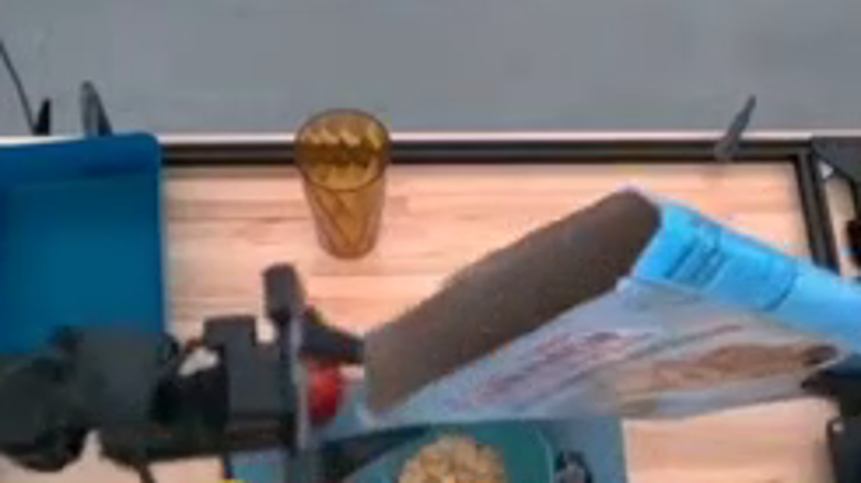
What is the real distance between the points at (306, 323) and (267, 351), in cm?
7.2
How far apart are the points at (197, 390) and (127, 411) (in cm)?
6.7
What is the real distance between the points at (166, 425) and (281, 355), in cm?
8.8
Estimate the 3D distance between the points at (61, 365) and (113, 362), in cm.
3.2
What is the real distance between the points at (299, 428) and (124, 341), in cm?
13.5
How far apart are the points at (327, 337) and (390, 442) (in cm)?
7.9
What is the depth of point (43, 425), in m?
0.716
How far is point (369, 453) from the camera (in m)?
0.708
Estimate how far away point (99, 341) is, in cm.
65.2
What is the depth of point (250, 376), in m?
0.658
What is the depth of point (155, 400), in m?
0.672
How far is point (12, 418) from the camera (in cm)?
71.1
